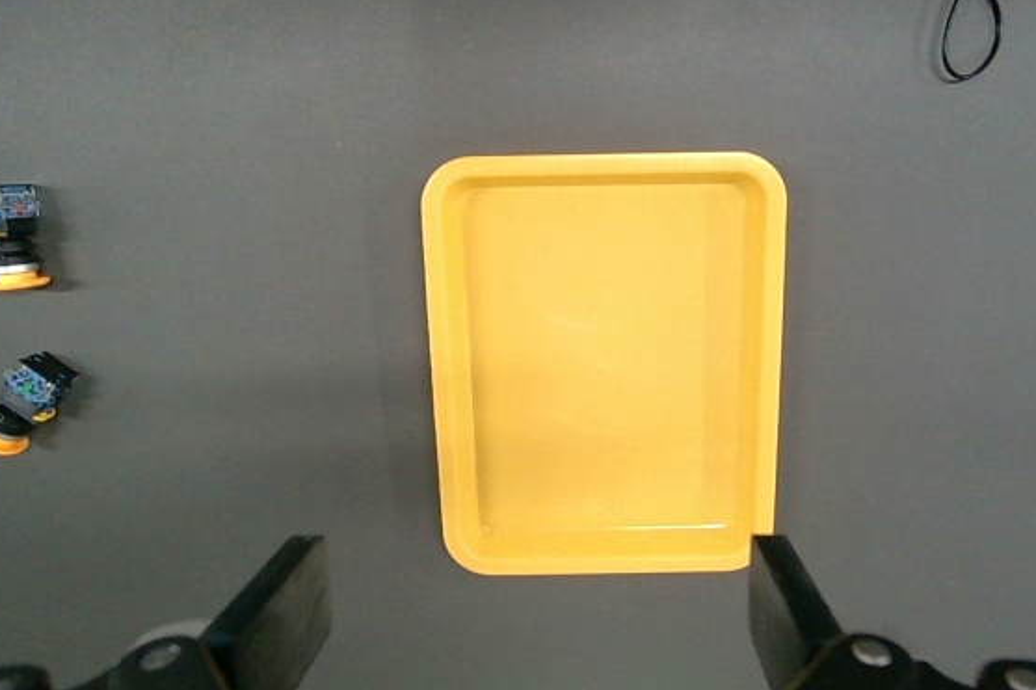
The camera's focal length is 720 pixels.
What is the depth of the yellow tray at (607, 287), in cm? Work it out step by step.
Actual size ≈ 32.9 cm
Opposite edges: (603, 156), (610, 571)
Apparent size = √((610 - 603)² + (571 - 156)²) = 415 px
Distance from the camera = focal length · actual size / apparent size = 720 · 32.9 / 415 = 57.1 cm
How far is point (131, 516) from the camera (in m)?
0.608
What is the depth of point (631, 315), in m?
0.564
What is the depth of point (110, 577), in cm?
62.0
